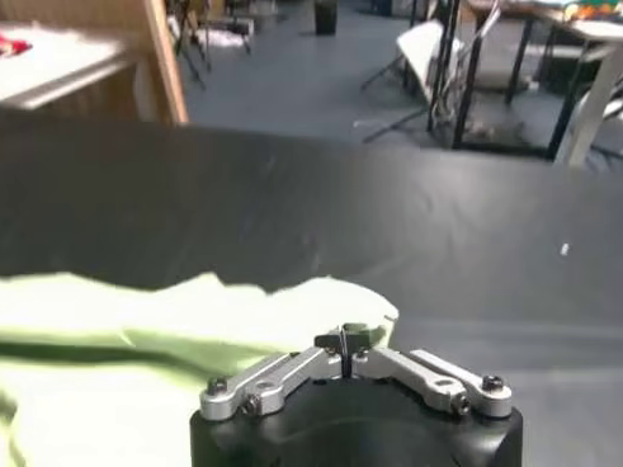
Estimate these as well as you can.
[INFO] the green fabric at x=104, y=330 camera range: 0.27 m
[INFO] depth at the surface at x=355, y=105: 2.96 m
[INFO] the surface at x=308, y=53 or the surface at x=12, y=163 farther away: the surface at x=308, y=53
